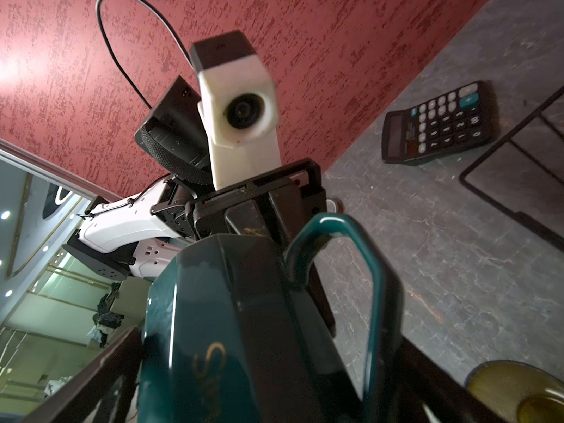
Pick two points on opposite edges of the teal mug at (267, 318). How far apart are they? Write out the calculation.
Actual size ≈ 9.6 cm
Edges: (146, 318), (400, 318)
Apparent size = 400 − 146 = 254 px
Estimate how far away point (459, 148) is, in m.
0.35
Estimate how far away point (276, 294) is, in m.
0.09
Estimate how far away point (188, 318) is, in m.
0.09
